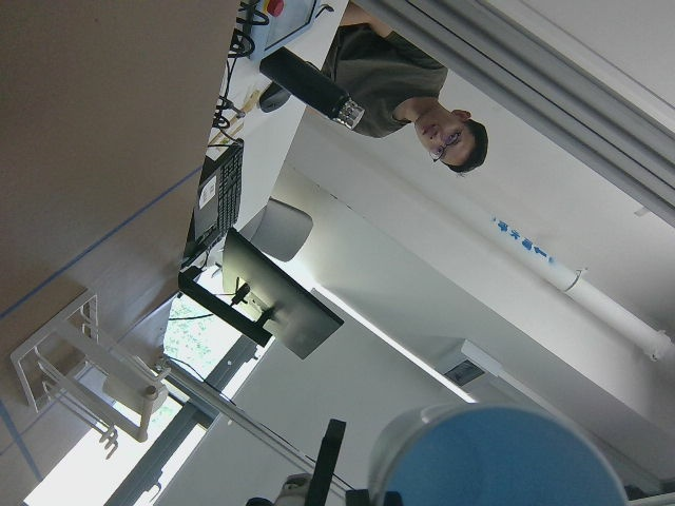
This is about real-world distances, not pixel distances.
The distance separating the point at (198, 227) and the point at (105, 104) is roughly 61.8 cm.
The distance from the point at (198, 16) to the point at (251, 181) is 96.6 cm.
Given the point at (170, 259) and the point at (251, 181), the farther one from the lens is the point at (251, 181).
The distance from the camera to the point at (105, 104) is 47.5 cm.
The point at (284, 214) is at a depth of 239.1 cm.
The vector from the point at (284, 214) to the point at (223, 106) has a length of 158.9 cm.
